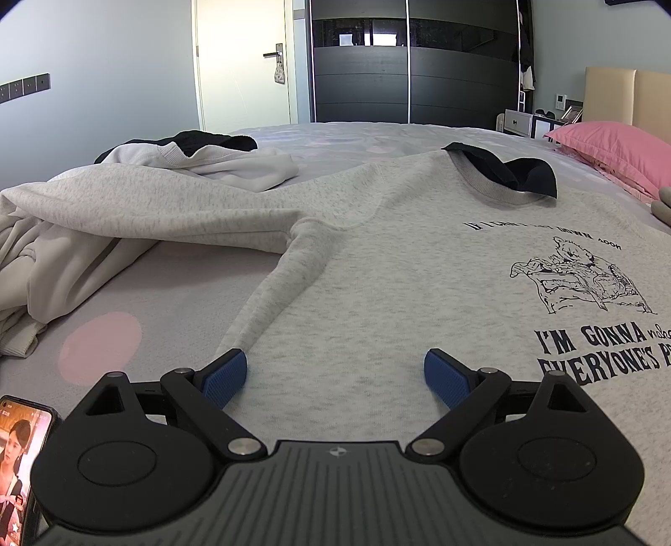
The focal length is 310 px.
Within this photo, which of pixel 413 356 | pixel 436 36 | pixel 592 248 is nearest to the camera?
pixel 413 356

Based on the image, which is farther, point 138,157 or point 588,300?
point 138,157

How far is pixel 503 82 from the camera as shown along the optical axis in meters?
1.776

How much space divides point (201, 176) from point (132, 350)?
0.927 feet

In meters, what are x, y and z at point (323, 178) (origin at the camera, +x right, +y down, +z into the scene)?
(-0.017, -0.123, 0.358)

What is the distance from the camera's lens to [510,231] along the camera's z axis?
269mm

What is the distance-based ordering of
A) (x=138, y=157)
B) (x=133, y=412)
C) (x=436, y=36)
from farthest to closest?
(x=436, y=36), (x=138, y=157), (x=133, y=412)

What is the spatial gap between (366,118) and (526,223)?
2.156m

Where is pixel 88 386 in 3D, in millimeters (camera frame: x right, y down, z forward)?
(-148, 61, 135)

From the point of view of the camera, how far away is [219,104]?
6.787 ft

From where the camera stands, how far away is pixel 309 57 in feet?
6.112

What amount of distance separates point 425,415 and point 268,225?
0.527 ft

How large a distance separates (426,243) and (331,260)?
0.080m

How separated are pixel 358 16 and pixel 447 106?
0.958m

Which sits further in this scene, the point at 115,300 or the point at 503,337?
the point at 115,300

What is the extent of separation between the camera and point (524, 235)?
0.264m

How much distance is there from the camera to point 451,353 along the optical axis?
0.505ft

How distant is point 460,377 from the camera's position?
103mm

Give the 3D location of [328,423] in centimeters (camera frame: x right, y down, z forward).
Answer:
(-0.4, 6.0, 12.6)

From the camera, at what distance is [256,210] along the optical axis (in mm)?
218

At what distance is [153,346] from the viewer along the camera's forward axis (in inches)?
6.51

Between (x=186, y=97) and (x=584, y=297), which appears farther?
(x=186, y=97)

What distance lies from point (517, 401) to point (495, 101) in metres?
2.542
